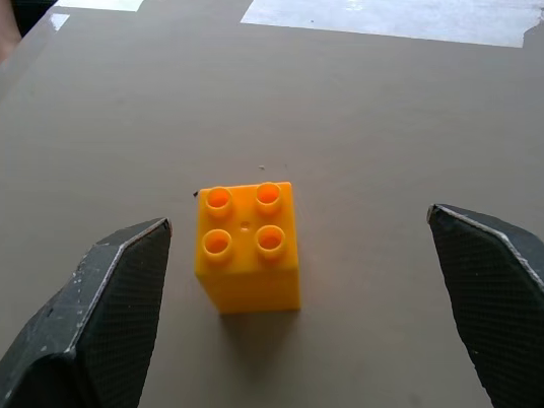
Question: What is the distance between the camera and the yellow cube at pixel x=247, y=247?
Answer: About 12.5 cm

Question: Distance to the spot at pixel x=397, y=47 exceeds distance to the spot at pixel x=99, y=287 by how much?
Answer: About 18.0 cm

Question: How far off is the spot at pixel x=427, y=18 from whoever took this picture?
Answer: About 25.9 cm

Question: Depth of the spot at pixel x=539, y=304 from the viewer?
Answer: About 6.2 cm

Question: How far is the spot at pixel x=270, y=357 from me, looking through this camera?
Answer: About 14.2 cm

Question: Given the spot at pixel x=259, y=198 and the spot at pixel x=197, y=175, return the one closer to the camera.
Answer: The spot at pixel x=259, y=198

